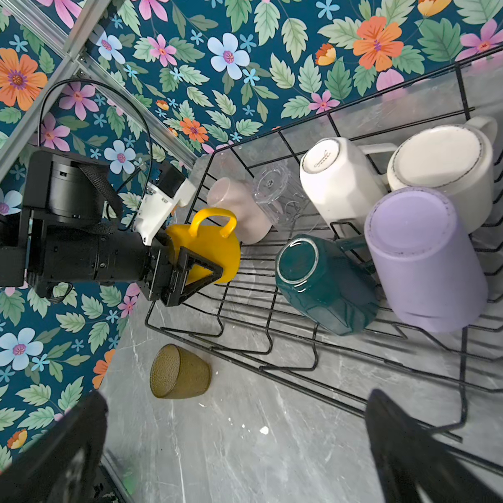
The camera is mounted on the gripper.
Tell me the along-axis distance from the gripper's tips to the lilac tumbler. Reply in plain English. Close to 11.7 centimetres.
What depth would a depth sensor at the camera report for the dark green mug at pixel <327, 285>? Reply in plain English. About 26.6 centimetres from the camera.
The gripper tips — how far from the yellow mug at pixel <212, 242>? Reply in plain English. Distance is 29.2 centimetres.
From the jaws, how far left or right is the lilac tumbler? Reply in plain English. About 13.4 centimetres right.
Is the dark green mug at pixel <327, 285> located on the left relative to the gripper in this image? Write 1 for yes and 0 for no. 0
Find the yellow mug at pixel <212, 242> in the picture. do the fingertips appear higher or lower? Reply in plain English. In the picture, the fingertips appear lower than the yellow mug at pixel <212, 242>.
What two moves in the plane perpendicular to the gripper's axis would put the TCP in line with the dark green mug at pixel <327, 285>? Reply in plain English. It's 9.3 centimetres right and 6.3 centimetres down in the gripper's frame.
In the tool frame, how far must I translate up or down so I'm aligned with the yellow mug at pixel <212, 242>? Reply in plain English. The up/down move of the end effector in its own frame that lines it up with the yellow mug at pixel <212, 242> is 7.9 centimetres down.
